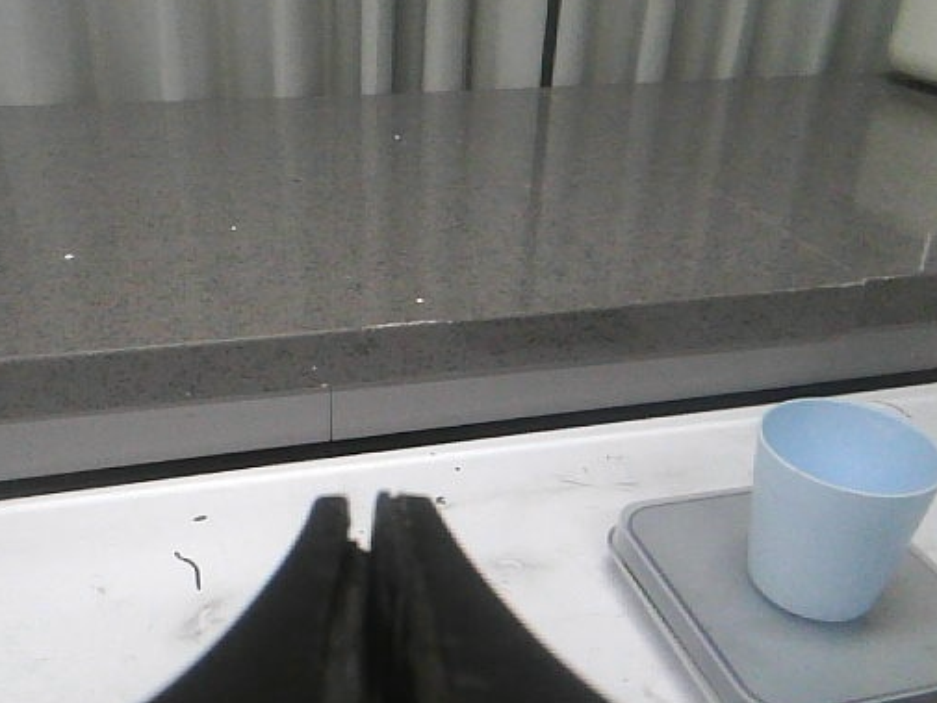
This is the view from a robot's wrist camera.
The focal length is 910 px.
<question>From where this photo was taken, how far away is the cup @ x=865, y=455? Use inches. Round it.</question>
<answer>approximately 17in</answer>
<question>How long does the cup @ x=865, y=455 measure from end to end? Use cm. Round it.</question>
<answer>approximately 10cm</answer>
